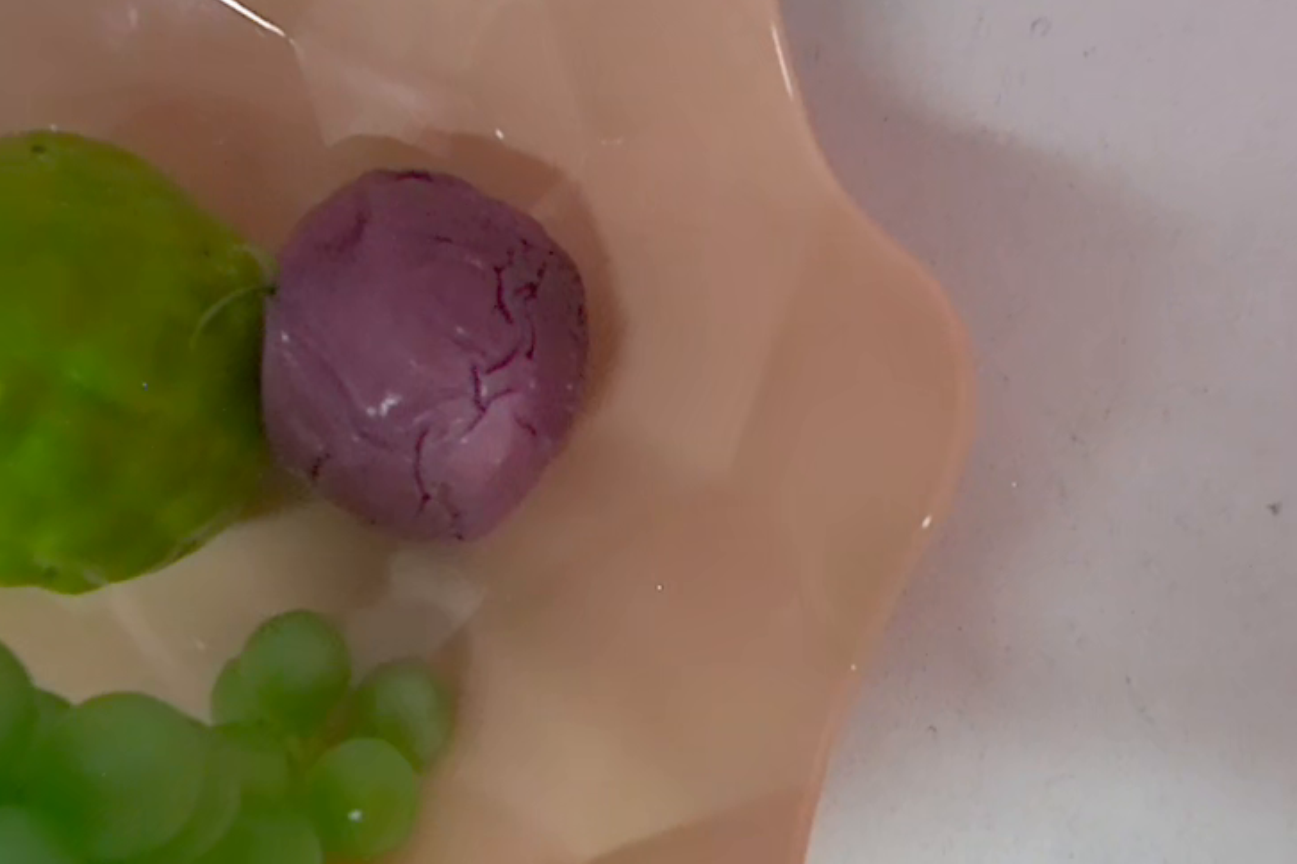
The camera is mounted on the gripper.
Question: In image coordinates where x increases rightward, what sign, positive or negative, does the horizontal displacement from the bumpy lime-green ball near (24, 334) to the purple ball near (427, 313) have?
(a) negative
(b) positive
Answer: (b) positive

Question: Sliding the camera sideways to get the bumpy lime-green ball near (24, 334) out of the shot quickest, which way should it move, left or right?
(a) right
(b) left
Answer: (a) right

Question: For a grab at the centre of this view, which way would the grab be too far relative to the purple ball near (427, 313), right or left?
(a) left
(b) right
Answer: (b) right

